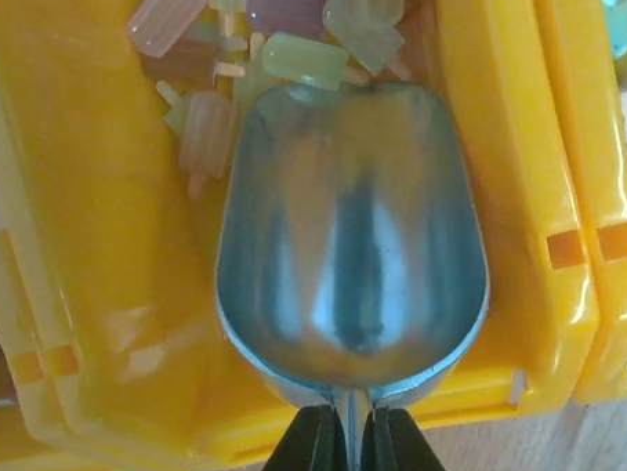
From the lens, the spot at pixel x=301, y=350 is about 10.7 cm away.
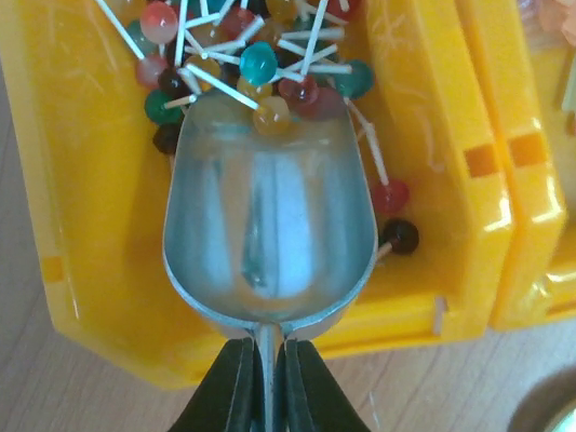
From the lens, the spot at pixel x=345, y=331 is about 13.3 cm away.
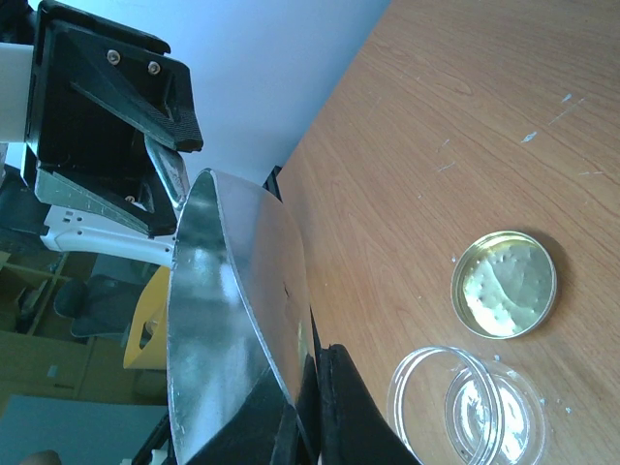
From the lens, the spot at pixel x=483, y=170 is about 35.1 cm away.
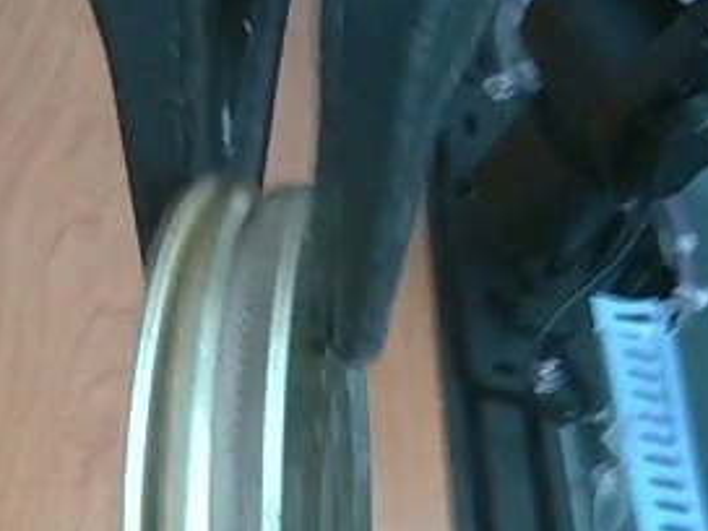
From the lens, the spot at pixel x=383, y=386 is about 40.9 cm away.
